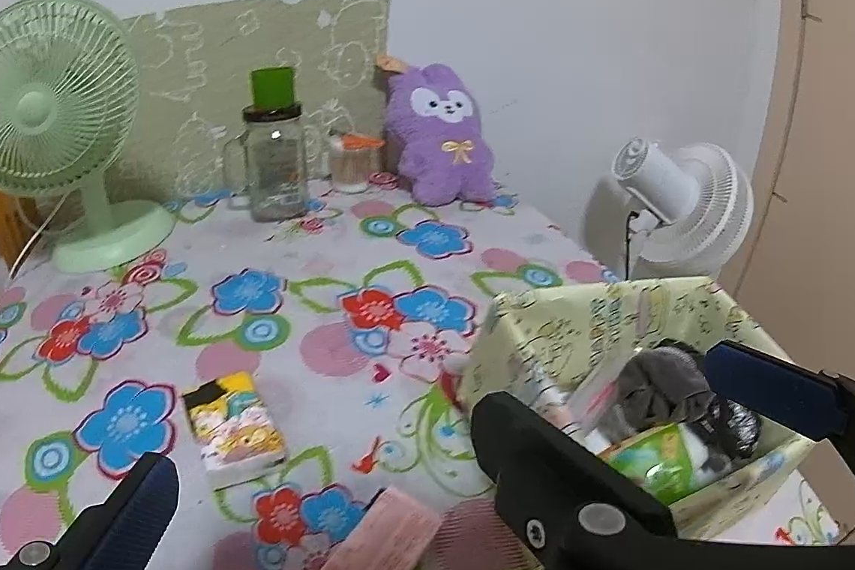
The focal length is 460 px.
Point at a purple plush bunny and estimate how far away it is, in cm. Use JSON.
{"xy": [443, 133], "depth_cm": 56.3}
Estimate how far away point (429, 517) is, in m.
0.242
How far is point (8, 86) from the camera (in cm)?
29.1
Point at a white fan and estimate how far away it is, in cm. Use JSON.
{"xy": [683, 212], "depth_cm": 65.8}
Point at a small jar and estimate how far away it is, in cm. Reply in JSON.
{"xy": [353, 163], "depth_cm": 60.1}
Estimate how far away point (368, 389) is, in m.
0.332
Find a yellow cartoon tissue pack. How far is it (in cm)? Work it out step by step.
Position in the image: (237, 430)
Edge pixels: (196, 443), (271, 416)
Apparent size = √((271 − 196)² + (443 − 416)²) = 80 px
Actual size ≈ 5.0 cm
Distance = focal length × actual size / apparent size = 460 × 5.0 / 80 = 28.8 cm
